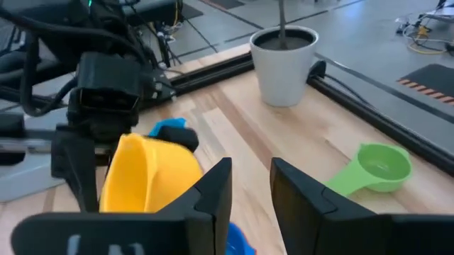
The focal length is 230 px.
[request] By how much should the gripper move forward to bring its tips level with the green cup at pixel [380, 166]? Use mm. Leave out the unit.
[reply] 223
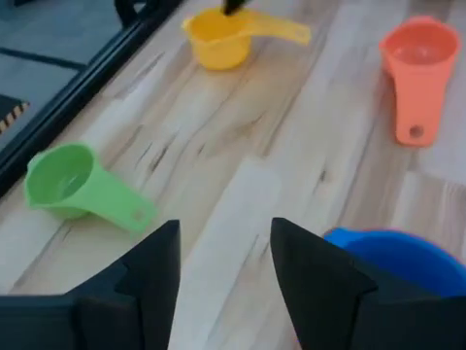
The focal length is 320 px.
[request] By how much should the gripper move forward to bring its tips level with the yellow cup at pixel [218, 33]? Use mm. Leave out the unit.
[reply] 314
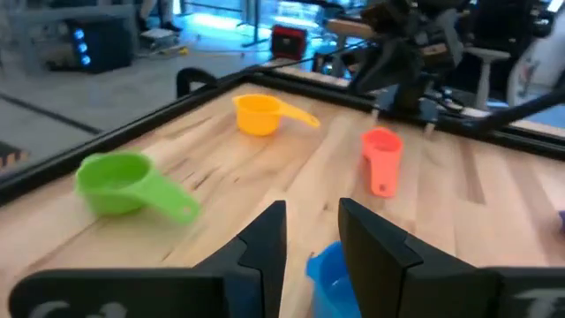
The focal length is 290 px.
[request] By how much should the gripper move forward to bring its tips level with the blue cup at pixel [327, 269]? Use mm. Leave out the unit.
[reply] 99
